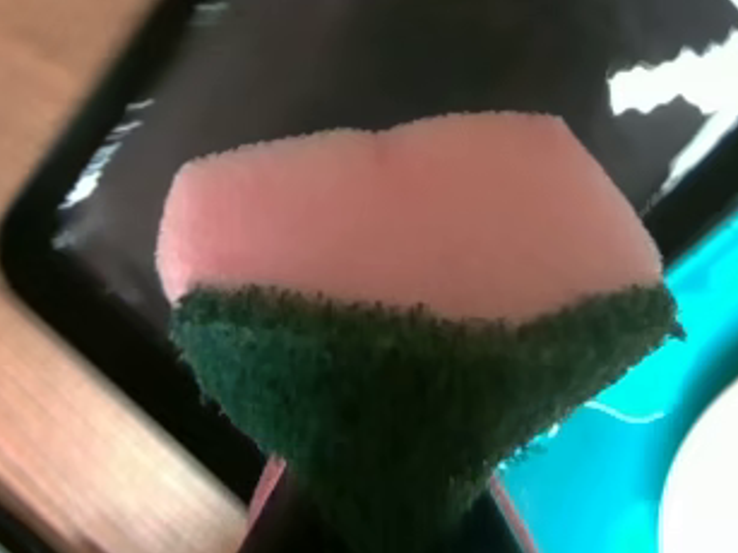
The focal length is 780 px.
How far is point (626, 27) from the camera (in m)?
0.269
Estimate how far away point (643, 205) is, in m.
0.281
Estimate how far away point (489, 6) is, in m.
0.277
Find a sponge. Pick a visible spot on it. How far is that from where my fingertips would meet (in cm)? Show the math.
Where the fingertips would meet: at (370, 460), depth ~ 9.5 cm
Sponge: at (409, 268), depth ~ 7.3 cm
Forward = object depth - fingertip depth = 7.3 - 9.5 = -2.2 cm
Right of the fingertips ~ 0.4 cm
Down from the fingertips ~ -2.6 cm
Distance = sqrt(forward**2 + right**2 + down**2) = sqrt((-2.2)**2 + 0.4**2 + (-2.6)**2) = 3.4 cm
